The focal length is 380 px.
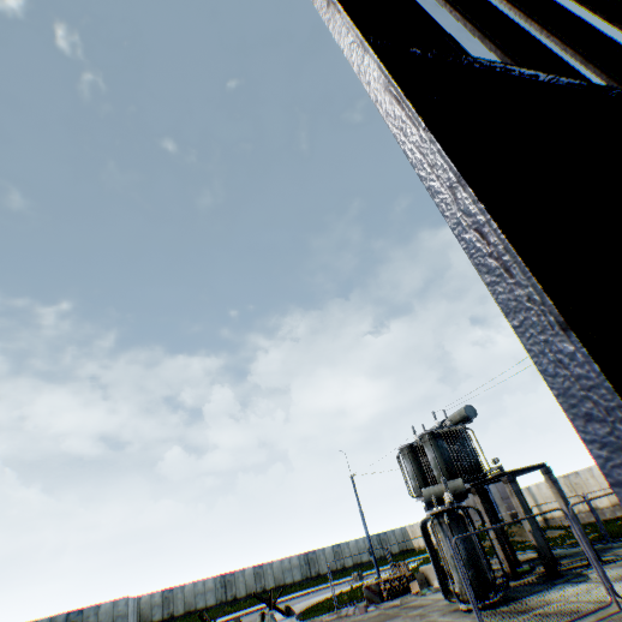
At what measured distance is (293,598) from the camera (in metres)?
37.1

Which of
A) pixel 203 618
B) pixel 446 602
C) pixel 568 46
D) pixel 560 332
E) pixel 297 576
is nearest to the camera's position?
pixel 560 332

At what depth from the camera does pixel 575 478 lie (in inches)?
1330

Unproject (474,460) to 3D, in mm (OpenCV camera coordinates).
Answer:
(8203, 7458, 19916)

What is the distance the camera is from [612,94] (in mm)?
3844

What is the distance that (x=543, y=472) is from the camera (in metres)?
17.1

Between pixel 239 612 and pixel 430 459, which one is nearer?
pixel 430 459

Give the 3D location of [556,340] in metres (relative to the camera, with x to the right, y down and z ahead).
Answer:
(0.94, 0.11, 1.51)

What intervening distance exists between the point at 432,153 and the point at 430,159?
3cm

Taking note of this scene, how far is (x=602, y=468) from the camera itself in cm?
139

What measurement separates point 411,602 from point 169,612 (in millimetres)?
41206

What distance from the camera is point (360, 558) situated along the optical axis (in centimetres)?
5405

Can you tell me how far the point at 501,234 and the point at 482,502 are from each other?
19369 millimetres

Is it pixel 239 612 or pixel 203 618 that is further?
pixel 239 612

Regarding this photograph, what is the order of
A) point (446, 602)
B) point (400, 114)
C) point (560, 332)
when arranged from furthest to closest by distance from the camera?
1. point (446, 602)
2. point (400, 114)
3. point (560, 332)

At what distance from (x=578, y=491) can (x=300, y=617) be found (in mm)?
25777

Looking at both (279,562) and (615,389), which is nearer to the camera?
(615,389)

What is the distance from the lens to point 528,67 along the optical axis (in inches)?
143

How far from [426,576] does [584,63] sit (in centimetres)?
2385

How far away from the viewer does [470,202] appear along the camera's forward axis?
74.0 inches

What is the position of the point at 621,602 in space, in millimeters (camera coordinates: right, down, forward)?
(7511, 7035, 9843)

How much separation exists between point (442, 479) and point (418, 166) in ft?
52.1

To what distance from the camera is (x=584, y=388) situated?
1.43 meters
